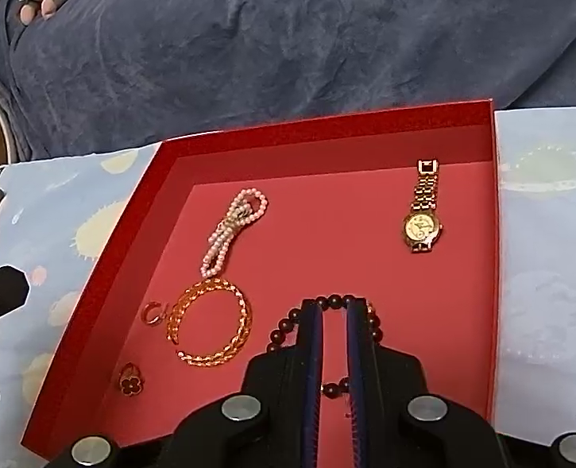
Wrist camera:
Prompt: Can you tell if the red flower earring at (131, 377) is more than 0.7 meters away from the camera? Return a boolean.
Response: False

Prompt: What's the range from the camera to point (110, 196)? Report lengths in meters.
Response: The camera is 0.428 meters from point (110, 196).

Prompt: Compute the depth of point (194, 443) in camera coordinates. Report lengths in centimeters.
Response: Approximately 7.1 centimeters.

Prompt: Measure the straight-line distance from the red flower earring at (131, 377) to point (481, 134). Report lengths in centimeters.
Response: Looks like 26.6 centimeters.

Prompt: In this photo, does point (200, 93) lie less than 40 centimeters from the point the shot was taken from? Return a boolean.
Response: False

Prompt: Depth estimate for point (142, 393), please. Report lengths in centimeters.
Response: 28.8 centimeters from the camera.

